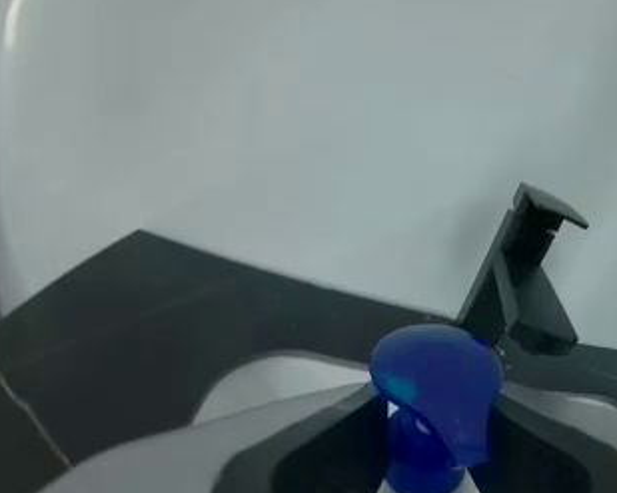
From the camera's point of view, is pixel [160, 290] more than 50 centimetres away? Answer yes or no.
No.
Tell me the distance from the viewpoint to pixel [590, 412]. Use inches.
Estimated at 2.1 inches.
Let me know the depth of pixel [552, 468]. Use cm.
The camera is 4.8 centimetres from pixel [552, 468].
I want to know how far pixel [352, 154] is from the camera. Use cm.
Pixel [352, 154] sits about 28.5 centimetres away.
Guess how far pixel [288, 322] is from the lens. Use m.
It's about 0.299 metres away.
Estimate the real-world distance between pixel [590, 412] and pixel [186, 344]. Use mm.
I'd say 275 millimetres.
